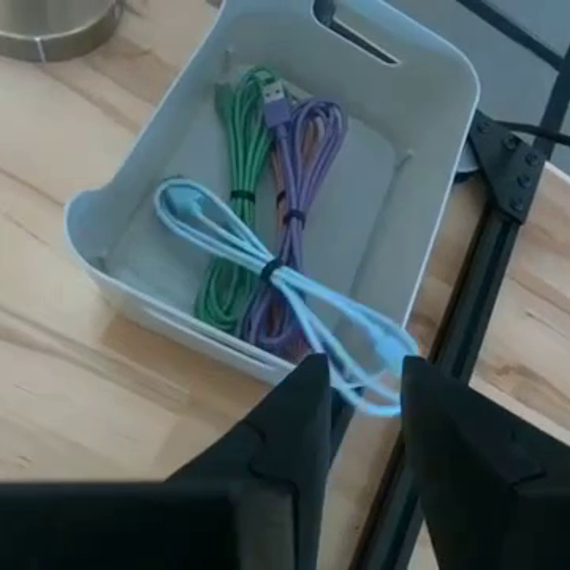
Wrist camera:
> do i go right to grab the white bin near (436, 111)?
Yes
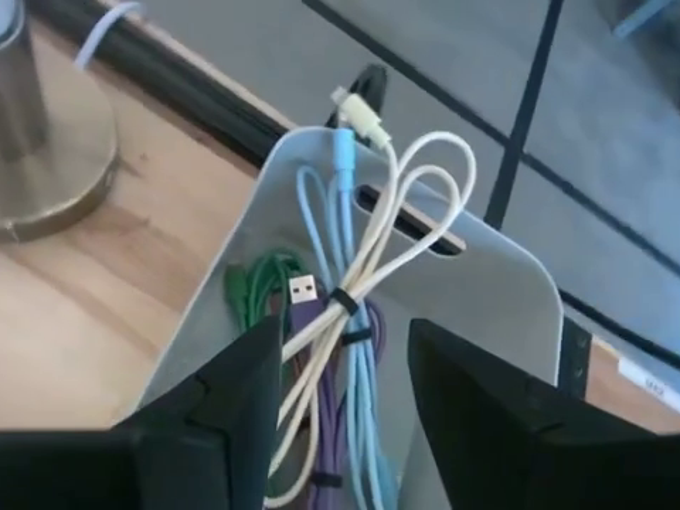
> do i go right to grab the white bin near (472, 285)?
Yes
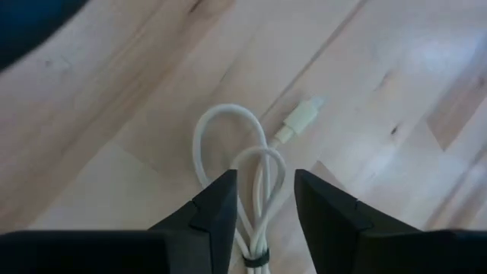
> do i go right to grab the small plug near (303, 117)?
Yes
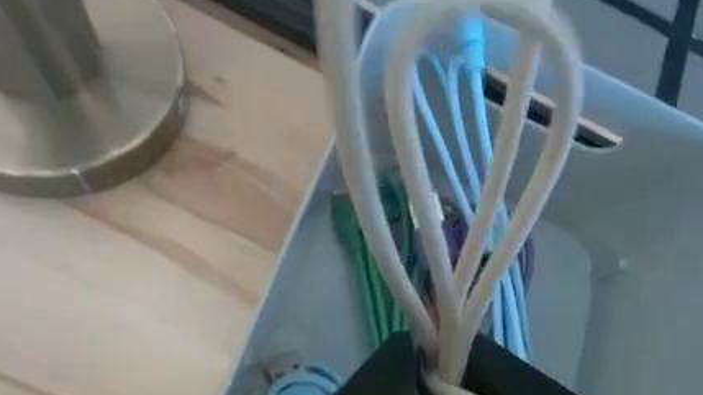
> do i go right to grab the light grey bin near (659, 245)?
Yes
